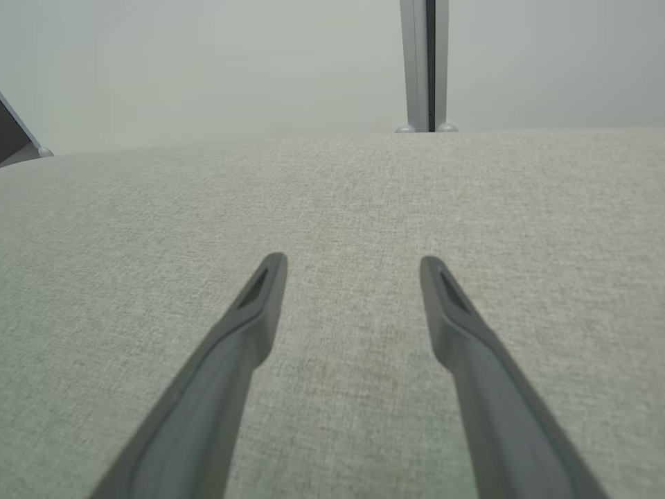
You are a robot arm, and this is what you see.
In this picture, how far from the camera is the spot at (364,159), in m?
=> approximately 0.262 meters
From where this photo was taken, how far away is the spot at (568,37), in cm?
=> approximately 41.0 centimeters
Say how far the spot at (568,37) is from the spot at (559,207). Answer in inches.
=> approximately 15.6 inches
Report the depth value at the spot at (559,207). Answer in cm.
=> approximately 17.3 centimeters
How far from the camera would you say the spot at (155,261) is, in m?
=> approximately 0.206 meters
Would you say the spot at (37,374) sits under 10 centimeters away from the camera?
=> nope
